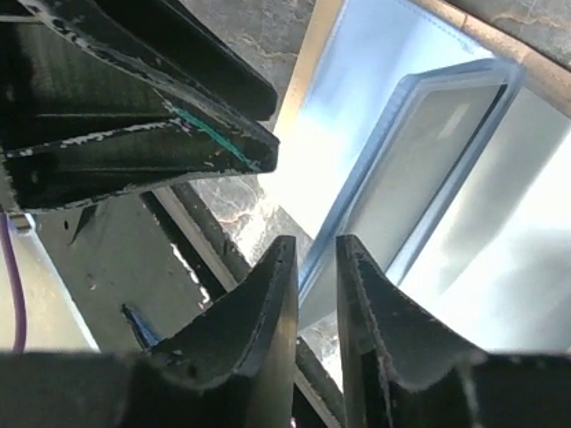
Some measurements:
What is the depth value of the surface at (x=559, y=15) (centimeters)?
16.1 cm.

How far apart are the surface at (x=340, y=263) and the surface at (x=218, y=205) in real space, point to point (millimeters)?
169 mm.

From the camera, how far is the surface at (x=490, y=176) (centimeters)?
17.8 cm.

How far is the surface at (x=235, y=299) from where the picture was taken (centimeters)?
10.1 cm.

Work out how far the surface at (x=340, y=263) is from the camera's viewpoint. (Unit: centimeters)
12.6 cm.

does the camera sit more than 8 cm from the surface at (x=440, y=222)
Yes.

